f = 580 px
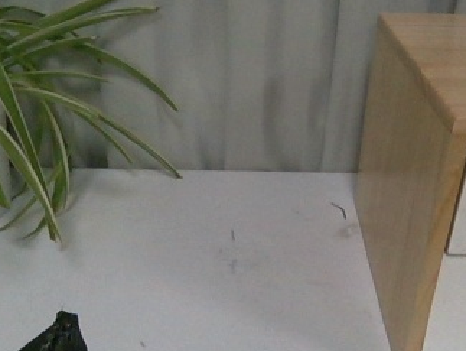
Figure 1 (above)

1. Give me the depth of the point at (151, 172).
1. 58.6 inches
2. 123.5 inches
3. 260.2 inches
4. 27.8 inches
4
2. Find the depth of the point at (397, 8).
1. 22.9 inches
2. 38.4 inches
1
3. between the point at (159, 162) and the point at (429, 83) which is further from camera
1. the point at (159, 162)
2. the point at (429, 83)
1
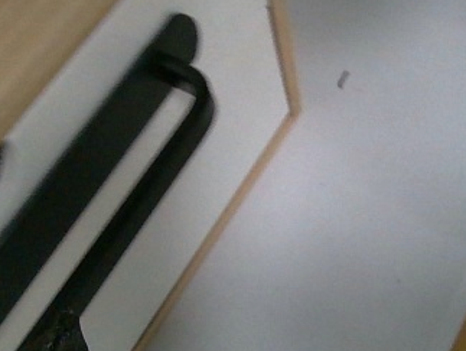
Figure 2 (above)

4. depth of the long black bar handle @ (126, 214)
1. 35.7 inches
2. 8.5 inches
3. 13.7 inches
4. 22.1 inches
2
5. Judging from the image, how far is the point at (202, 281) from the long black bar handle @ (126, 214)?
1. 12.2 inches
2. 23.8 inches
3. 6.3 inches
3
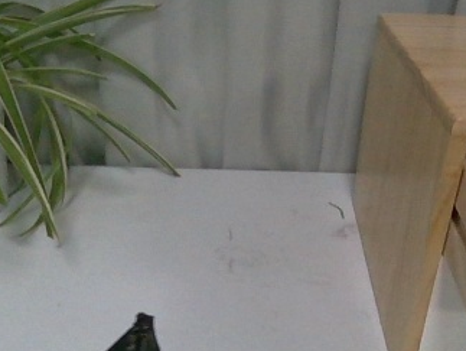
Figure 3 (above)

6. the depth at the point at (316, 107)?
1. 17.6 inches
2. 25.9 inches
2
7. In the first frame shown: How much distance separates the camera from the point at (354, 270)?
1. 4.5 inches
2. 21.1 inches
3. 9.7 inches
2
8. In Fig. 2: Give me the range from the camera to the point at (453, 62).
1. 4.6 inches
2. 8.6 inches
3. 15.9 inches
3
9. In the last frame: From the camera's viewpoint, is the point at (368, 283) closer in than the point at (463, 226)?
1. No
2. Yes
1
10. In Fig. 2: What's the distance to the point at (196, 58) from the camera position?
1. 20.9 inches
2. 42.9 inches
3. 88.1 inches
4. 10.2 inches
4
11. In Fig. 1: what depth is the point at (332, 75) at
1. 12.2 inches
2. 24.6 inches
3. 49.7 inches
2
